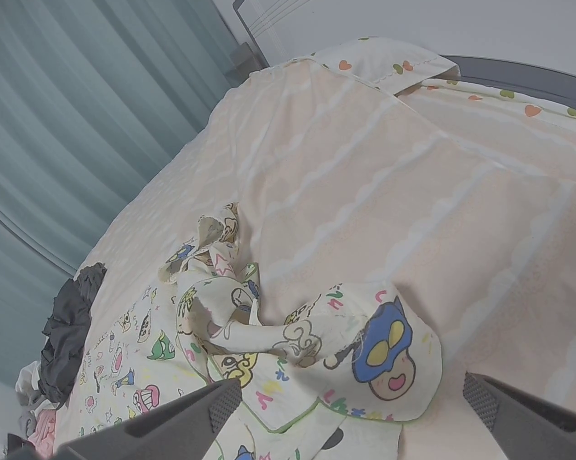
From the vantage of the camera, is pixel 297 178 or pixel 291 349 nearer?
pixel 291 349

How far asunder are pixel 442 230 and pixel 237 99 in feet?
1.755

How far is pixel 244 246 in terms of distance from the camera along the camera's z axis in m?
0.285

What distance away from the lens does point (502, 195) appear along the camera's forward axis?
14.0 centimetres

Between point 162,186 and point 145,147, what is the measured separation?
27.83 inches

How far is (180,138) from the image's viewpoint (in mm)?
1427

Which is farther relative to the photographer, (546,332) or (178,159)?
(178,159)

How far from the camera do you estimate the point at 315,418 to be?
108 mm

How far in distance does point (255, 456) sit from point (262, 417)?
1.59 inches

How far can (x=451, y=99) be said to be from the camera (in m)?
0.303

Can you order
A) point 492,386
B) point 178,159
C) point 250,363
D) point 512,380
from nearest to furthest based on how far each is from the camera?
point 492,386, point 512,380, point 250,363, point 178,159

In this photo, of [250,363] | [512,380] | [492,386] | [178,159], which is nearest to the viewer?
[492,386]

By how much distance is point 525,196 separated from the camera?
126 mm

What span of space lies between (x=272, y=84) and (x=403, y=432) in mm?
494

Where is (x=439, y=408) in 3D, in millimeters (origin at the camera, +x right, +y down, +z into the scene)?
(83, 103, 92)

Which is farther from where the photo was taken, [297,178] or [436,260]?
[297,178]

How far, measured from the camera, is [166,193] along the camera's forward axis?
29.52 inches

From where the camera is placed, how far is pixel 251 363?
0.144 m

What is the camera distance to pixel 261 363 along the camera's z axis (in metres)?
0.140

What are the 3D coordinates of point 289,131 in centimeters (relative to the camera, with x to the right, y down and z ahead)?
(-0.2, -14.3, 33.7)

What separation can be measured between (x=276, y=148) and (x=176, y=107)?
4.491 feet

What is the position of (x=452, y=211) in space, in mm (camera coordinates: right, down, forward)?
(131, -19, 161)

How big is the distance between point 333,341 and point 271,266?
11.4cm
